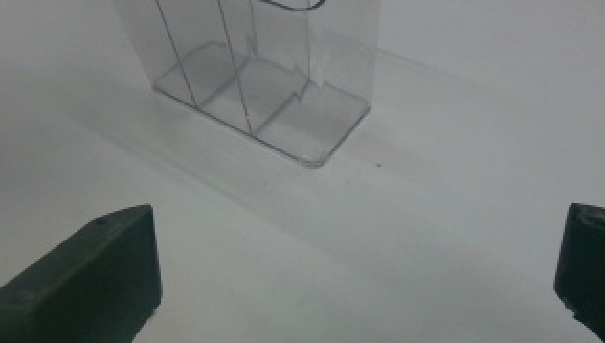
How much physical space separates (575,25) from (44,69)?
0.35m

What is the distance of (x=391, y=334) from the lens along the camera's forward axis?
15.7 centimetres

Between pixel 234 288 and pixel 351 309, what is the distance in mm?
50

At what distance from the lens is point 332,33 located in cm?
16.4

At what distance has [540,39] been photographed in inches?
10.43

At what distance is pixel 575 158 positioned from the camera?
8.00 inches

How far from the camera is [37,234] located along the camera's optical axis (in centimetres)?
20.1

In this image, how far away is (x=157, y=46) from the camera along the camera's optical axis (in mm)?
221

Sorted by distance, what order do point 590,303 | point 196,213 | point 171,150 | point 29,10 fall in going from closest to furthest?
point 590,303, point 196,213, point 171,150, point 29,10

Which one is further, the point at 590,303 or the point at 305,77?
the point at 305,77

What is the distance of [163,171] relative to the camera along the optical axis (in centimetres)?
22.0

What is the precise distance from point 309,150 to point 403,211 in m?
0.05

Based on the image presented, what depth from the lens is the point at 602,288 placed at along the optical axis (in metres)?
0.07

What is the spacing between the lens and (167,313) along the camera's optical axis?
0.17m

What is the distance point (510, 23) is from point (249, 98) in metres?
0.19

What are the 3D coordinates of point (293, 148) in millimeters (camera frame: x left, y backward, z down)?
(4, -210, -11)

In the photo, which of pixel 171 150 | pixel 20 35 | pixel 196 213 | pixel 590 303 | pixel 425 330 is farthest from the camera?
pixel 20 35

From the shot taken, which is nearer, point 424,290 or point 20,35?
point 424,290

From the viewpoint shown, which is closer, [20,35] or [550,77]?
[550,77]

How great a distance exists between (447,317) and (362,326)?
34 mm

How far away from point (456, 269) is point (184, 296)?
11.5 cm

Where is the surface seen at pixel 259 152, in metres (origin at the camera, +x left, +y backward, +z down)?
(0.023, -0.223, -0.010)

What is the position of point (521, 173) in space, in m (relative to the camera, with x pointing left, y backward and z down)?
(-0.108, -0.200, 0.001)
